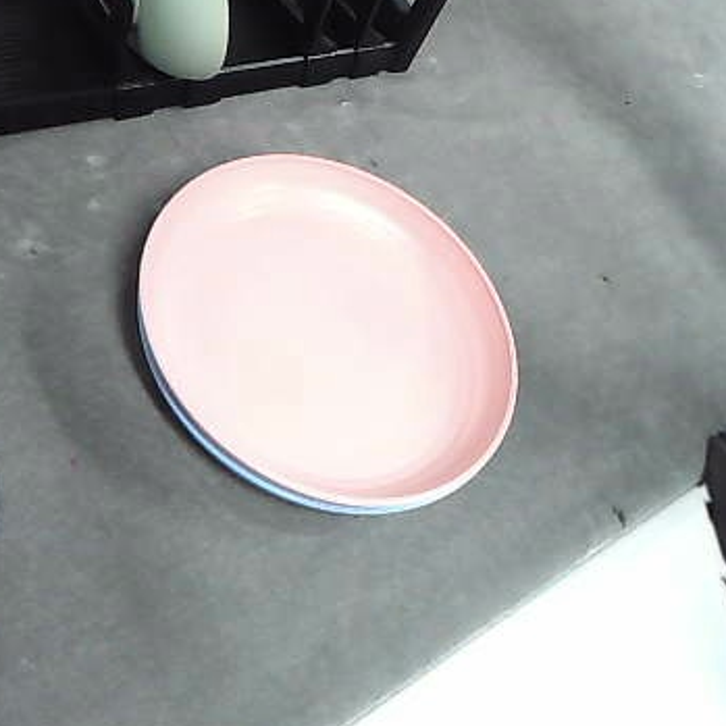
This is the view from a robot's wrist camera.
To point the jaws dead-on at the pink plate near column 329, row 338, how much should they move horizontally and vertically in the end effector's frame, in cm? Left by 1.3 centimetres, down by 15.0 centimetres.
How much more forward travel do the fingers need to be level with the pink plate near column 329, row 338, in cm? 33.9 centimetres.
